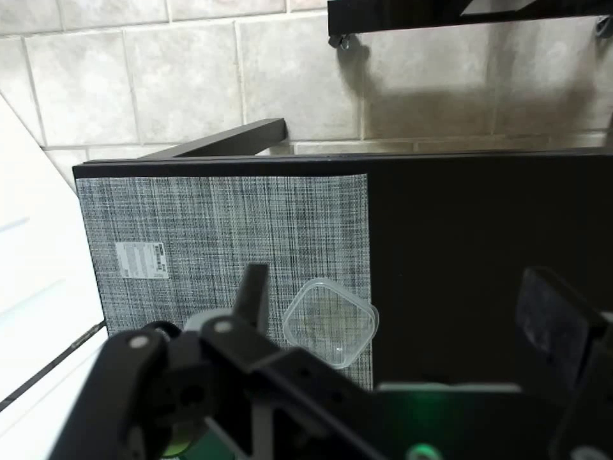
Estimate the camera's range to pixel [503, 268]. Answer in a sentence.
From the viewpoint of this photo, pixel [503, 268] is 46.3 cm away.
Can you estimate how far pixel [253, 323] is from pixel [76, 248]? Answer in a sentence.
Measured point to point, pixel [76, 248] and pixel [253, 323] are 127.7 cm apart.
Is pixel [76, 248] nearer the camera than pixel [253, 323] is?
no
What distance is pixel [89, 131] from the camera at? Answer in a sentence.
In camera coordinates, pixel [89, 131] has a depth of 108.0 cm.
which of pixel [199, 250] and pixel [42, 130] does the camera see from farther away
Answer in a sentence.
Looking at pixel [199, 250] and pixel [42, 130], the one further back is pixel [42, 130].
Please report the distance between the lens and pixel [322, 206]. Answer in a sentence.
The distance from the camera to pixel [322, 206] is 48.2 cm.
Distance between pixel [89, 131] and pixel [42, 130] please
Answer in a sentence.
Pixel [42, 130] lies at a distance from pixel [89, 131] of about 12.8 cm.
